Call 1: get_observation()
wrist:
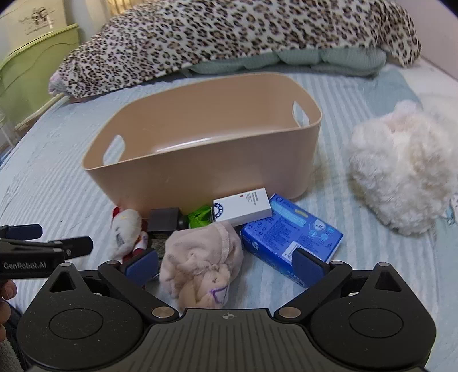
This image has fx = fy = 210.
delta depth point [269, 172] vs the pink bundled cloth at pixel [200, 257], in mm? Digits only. 49
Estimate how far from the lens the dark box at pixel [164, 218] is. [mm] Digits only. 253
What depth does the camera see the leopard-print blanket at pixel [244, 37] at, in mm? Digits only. 491
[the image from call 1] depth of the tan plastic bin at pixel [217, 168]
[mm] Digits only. 214
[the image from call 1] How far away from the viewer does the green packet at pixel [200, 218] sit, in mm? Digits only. 251
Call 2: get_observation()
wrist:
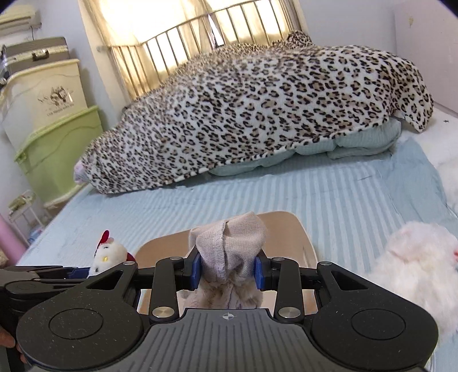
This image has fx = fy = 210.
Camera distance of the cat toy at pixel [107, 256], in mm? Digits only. 206
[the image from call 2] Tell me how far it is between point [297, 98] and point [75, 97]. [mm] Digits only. 1450
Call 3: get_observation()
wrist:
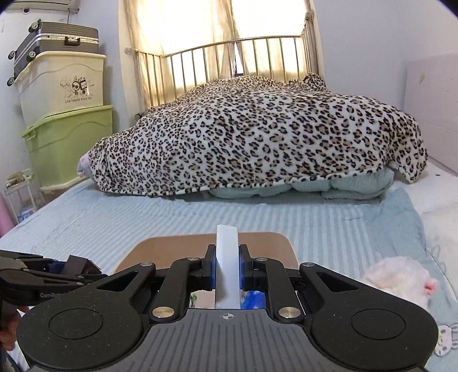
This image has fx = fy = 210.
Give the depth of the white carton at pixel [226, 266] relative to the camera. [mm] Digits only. 113
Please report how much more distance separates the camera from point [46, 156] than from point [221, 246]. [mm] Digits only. 837
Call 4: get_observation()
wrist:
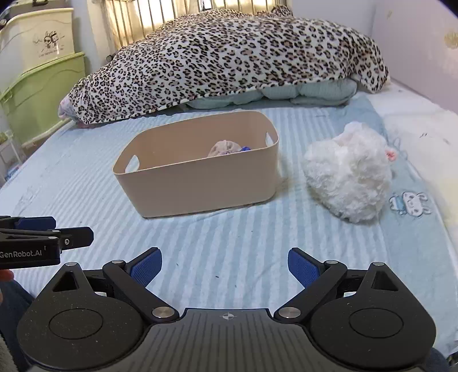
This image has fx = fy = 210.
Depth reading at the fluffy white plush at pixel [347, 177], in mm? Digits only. 295
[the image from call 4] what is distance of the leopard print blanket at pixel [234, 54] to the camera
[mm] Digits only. 615
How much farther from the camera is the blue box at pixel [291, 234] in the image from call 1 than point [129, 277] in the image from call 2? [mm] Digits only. 134
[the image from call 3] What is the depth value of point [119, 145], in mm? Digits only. 877
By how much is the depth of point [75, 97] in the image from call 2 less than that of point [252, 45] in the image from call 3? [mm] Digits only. 457
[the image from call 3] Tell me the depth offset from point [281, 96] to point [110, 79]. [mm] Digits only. 633
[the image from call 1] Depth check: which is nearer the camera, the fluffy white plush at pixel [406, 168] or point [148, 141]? fluffy white plush at pixel [406, 168]
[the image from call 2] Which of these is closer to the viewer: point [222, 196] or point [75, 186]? point [222, 196]
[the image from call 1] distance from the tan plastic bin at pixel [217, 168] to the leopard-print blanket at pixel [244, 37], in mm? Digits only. 528
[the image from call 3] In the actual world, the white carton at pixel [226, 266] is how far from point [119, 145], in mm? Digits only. 957
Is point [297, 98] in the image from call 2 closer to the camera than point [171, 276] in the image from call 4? No.
